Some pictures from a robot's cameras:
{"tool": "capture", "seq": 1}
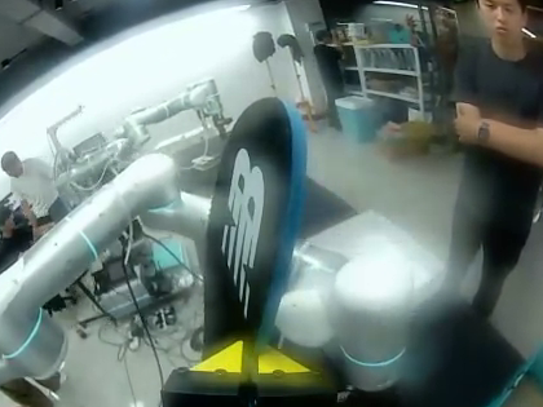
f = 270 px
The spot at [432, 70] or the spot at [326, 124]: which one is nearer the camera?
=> The spot at [432, 70] is in front.
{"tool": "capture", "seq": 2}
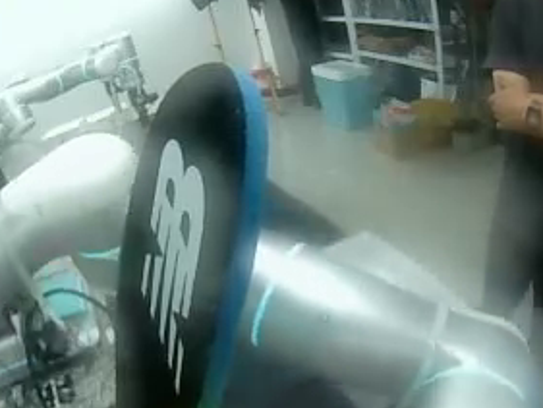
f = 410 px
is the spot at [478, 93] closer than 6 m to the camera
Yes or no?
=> Yes.
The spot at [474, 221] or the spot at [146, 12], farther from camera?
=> I think the spot at [146, 12].
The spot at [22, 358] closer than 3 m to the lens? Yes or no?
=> Yes.
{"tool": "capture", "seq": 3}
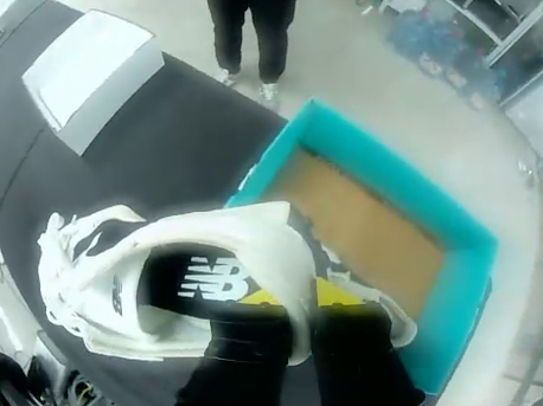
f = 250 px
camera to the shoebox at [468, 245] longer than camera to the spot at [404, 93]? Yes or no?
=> No.
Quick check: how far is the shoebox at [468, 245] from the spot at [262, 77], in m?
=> My estimate is 1.24 m.
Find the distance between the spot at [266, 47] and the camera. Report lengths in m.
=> 0.98 m.
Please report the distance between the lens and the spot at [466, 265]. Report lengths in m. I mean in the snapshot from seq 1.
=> I'd say 1.07 m.
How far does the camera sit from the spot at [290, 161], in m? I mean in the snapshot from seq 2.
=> About 3.66 m.
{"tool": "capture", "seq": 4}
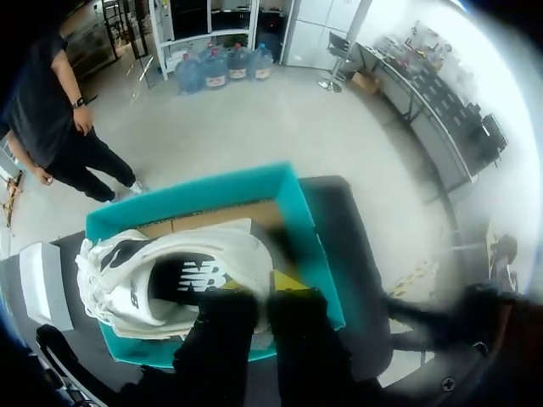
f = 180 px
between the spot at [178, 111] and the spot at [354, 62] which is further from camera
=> The spot at [354, 62] is deeper.
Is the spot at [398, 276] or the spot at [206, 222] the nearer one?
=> The spot at [206, 222] is nearer.
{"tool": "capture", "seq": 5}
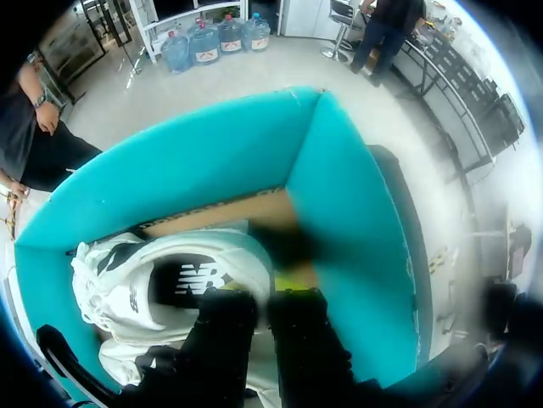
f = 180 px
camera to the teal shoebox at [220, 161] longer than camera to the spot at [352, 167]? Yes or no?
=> Yes.
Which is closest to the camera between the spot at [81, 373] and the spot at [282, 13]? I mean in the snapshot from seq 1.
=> The spot at [81, 373] is closer to the camera.
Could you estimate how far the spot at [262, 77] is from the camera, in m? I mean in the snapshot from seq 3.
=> Looks like 1.24 m.
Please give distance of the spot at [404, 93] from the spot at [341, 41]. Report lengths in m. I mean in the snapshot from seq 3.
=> The distance is about 0.63 m.
